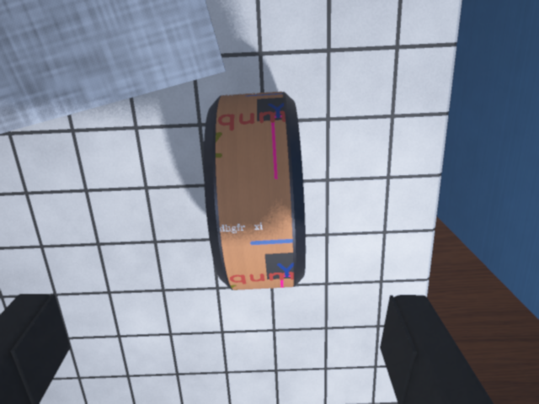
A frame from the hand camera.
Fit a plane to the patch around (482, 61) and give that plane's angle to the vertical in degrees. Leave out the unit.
0
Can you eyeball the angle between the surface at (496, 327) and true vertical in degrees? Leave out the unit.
90
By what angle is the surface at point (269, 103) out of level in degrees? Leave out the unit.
71
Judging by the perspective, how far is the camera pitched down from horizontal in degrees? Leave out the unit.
68
